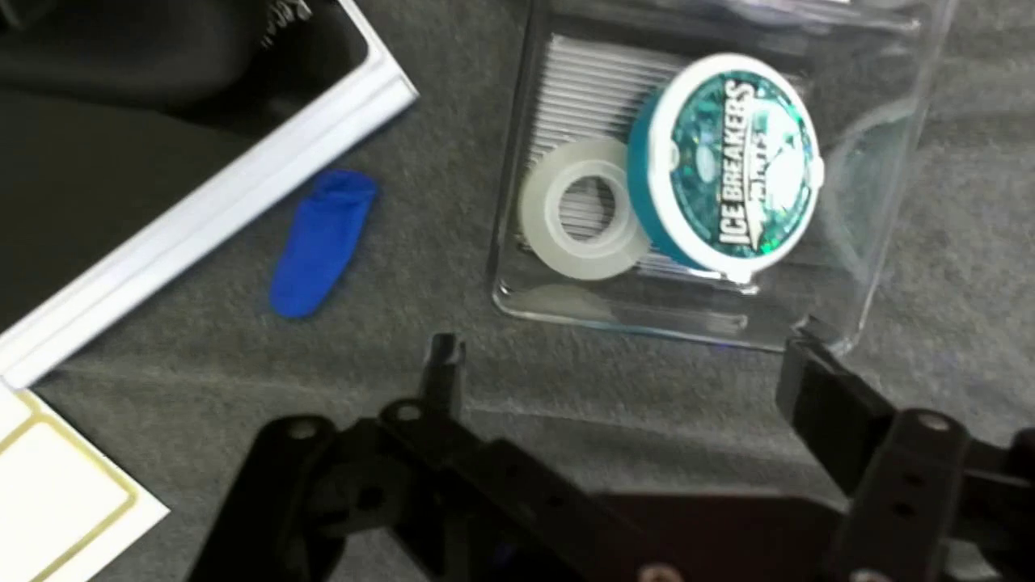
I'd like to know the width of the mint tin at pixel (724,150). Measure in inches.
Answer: 3.2in
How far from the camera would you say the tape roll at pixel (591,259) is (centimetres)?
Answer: 24.0cm
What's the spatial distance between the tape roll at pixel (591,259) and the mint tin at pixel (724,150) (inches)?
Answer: 2.5in
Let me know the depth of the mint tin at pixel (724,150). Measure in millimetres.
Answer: 218mm
